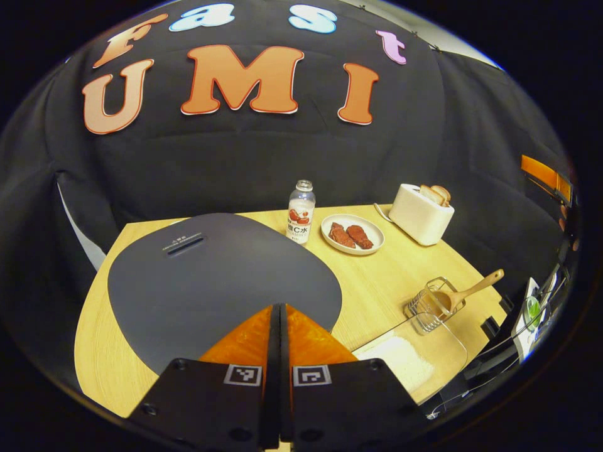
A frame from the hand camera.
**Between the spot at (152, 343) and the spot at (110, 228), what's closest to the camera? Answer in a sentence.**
That would be the spot at (152, 343).

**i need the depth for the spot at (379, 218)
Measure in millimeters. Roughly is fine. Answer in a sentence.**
It's 746 mm away.

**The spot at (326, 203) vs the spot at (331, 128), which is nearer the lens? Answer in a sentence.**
Pretty sure it's the spot at (331, 128).

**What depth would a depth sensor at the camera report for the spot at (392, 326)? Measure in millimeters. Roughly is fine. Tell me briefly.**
Somewhere near 332 mm.

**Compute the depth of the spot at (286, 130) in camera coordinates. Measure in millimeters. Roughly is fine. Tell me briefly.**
554 mm from the camera.

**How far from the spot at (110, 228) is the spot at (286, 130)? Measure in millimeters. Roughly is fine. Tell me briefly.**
About 880 mm apart.

